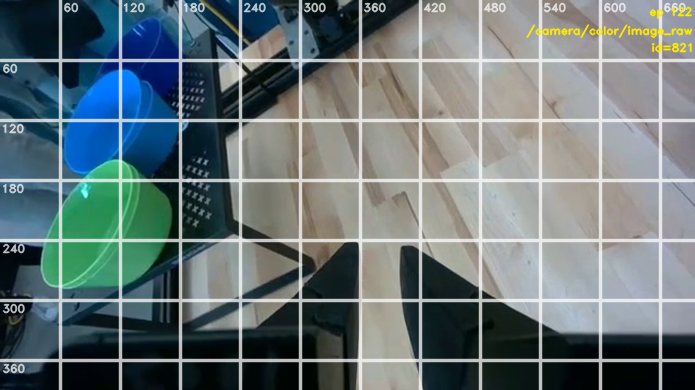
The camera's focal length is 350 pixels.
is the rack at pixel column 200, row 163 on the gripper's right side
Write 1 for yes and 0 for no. 0
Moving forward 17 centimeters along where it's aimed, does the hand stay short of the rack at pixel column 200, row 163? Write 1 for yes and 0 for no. 1
